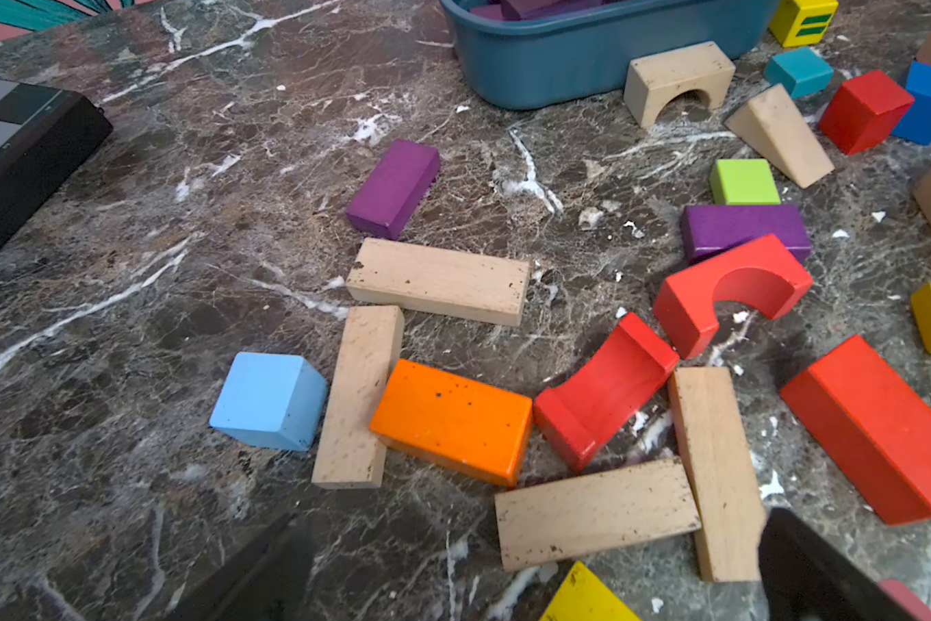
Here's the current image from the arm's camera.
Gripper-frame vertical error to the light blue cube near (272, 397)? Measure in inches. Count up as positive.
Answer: -1.5
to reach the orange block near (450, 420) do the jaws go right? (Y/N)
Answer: N.
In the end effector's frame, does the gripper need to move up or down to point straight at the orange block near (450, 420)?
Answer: down
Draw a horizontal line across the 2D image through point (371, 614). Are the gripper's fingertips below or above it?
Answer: Above.
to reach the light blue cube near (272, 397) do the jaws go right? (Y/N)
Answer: N.
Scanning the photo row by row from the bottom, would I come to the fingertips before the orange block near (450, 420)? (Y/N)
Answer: Y.
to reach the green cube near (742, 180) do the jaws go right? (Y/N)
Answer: Y.
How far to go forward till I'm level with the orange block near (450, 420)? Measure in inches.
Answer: 2.9
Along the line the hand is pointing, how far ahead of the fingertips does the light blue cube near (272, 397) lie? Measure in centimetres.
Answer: 8.1
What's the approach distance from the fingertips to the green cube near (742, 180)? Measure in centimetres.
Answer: 18.8
